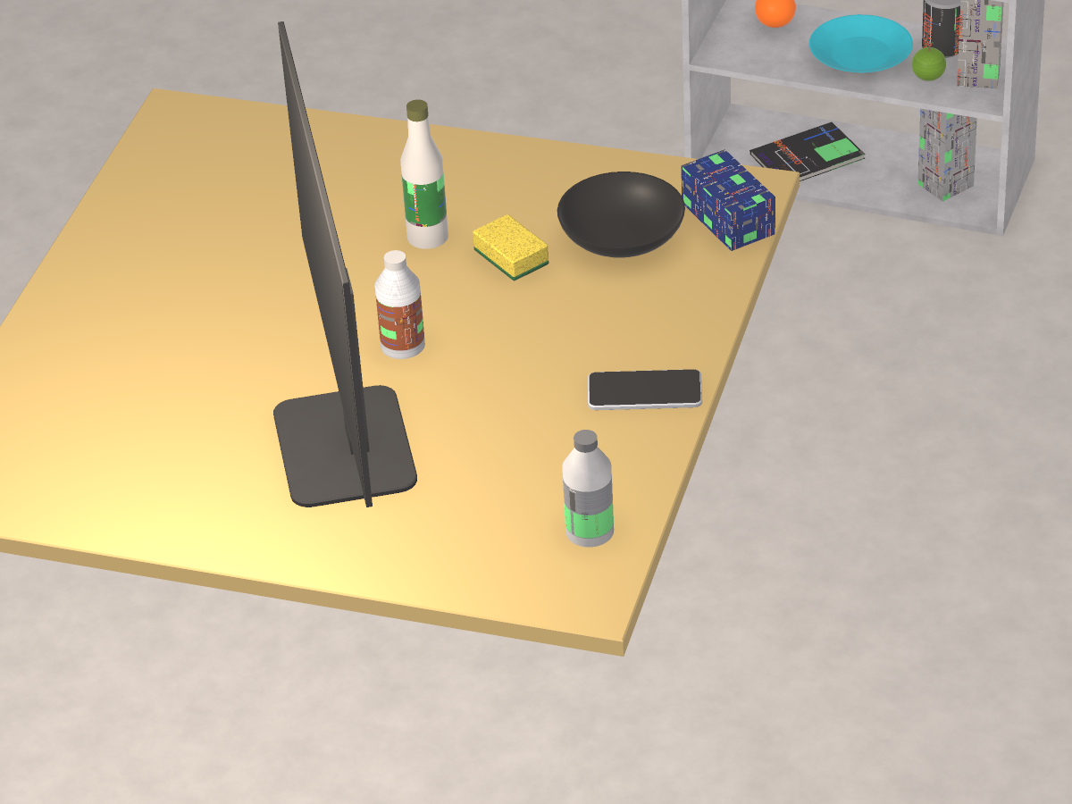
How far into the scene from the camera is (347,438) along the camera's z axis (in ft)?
14.594

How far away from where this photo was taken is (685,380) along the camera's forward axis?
4.525 metres

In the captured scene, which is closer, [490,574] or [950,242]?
[490,574]

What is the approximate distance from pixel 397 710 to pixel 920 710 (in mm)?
787

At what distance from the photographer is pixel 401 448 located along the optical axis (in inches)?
174.76

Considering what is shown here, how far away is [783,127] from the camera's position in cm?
609.5

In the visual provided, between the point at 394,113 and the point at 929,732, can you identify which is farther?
the point at 394,113

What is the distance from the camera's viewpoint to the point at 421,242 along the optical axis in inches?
188.37

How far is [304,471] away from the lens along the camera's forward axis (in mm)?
4413

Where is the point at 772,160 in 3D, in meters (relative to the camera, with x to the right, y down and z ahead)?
(0.428, -0.438, 6.000)

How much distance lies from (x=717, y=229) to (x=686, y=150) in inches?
47.59

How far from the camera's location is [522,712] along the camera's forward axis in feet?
16.371

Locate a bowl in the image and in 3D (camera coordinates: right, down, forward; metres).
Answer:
(621, 213), at (0.124, -0.274, 4.825)

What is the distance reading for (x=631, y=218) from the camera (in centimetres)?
481.7

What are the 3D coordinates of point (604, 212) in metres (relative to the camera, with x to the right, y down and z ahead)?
(0.100, -0.277, 4.826)

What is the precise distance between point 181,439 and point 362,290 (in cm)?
39.0

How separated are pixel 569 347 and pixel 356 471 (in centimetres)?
38.3

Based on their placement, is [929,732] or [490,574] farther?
[929,732]
